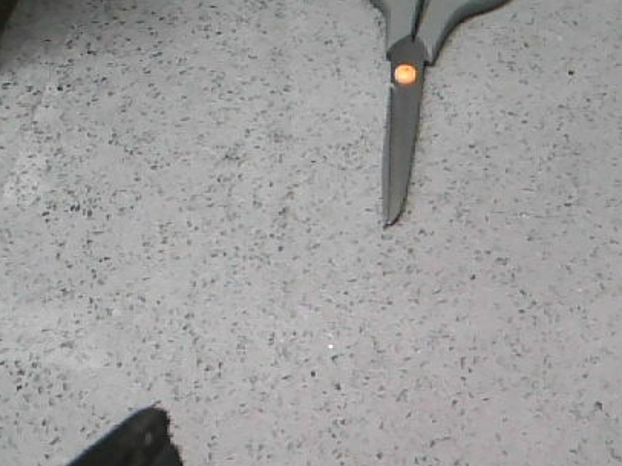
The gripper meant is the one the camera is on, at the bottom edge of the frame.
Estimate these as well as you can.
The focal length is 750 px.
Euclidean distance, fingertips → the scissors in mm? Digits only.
289
